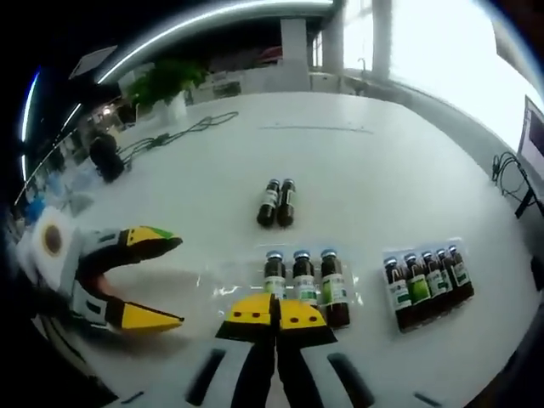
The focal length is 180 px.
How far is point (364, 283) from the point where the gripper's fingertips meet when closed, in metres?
0.069

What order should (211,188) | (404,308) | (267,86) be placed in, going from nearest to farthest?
(404,308)
(211,188)
(267,86)

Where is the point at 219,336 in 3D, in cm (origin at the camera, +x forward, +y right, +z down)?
(6.2, -2.7, 5.8)

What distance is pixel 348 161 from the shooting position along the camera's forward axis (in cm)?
28.7

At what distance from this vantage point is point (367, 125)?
42.4 centimetres

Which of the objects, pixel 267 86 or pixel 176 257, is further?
pixel 267 86

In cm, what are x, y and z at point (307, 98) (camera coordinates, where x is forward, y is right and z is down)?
(69.5, 12.1, -49.2)

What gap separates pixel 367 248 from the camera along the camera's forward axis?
16.7 centimetres

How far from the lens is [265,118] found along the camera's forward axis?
1.574ft

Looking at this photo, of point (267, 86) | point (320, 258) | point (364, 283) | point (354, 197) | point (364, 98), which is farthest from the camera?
point (267, 86)

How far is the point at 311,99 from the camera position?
0.664 metres

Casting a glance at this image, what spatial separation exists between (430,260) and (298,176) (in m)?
0.208

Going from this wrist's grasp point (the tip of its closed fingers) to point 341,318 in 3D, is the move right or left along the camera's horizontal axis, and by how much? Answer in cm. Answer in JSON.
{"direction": "right", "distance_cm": 3.4}

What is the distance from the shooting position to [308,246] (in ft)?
0.579

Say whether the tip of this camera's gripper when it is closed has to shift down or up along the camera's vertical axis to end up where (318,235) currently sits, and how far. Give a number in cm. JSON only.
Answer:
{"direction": "up", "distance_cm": 2.5}

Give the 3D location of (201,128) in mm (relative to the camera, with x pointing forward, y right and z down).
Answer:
(479, -246, -243)

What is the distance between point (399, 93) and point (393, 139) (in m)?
1.410

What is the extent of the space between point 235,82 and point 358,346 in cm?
321.7

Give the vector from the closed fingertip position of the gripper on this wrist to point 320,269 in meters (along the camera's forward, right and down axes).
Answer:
(0.027, 0.025, 0.002)

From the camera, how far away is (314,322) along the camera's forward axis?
0.073m

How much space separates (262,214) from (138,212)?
21.9 cm

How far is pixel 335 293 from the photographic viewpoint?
123 millimetres

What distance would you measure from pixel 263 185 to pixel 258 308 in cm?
18.7

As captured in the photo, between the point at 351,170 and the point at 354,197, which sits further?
the point at 351,170

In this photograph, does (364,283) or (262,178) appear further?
(262,178)

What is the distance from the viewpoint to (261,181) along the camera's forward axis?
257mm

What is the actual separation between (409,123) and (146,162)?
85.9 centimetres
